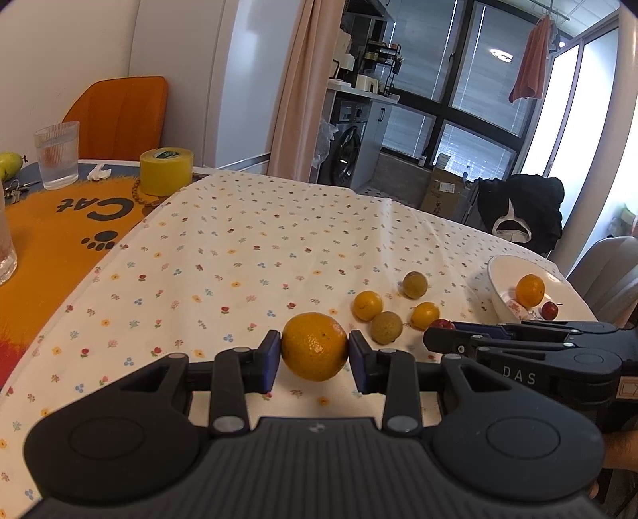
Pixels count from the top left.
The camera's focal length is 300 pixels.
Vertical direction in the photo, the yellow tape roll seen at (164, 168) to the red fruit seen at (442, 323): down.
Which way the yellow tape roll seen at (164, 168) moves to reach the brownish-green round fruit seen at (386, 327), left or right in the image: right.
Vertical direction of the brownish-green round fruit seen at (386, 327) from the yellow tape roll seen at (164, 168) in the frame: down
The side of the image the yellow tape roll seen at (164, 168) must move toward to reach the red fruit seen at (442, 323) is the right.
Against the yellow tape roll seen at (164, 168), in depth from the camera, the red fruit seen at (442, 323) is closer.
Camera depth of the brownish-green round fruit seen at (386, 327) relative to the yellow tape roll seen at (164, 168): closer.
